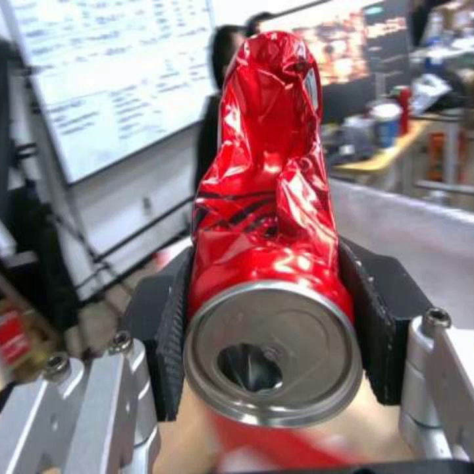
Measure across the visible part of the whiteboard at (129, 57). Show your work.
Real size: about 143.5 cm
Opposite edges: (36, 92), (212, 27)
Apparent size = sqrt((212 - 36)^2 + (92 - 27)^2) = 188 px
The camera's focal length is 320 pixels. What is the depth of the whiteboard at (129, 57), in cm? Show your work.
Distance = focal length * real size / apparent size = 320 * 143.5 / 188 = 244.3 cm
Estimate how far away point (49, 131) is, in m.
2.02
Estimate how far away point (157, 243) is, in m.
2.90
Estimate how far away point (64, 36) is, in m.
2.01
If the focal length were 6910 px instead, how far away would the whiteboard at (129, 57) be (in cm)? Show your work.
Distance = focal length * real size / apparent size = 6910 * 143.5 / 188 = 5274.4 cm
